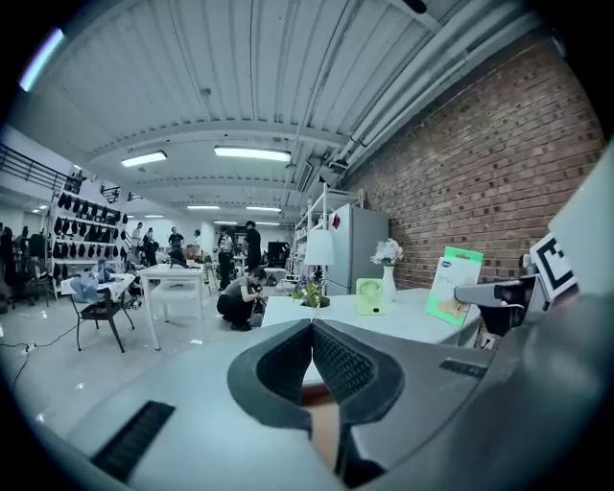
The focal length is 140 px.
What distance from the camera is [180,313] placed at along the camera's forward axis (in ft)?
5.331

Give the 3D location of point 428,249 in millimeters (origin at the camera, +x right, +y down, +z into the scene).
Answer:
(1052, 29, 1082)

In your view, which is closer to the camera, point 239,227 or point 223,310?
point 223,310

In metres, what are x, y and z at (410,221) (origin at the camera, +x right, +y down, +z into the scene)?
(1.008, -0.257, 1.283)

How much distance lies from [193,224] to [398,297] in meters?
5.239

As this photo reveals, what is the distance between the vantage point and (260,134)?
1.689 metres

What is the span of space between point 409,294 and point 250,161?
325.6 cm

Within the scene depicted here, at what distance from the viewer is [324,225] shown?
1.856m

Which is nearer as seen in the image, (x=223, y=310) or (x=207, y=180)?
(x=223, y=310)

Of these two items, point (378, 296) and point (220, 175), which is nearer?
point (378, 296)

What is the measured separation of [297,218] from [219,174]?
2450 millimetres

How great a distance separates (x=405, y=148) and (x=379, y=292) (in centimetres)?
161.0

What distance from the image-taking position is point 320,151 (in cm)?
230.6

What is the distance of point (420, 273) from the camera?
1.147 metres

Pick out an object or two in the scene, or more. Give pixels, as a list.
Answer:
- held box [454,284]

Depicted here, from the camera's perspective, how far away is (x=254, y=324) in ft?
5.412

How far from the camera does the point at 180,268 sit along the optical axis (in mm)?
1244

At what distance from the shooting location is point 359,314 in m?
0.584
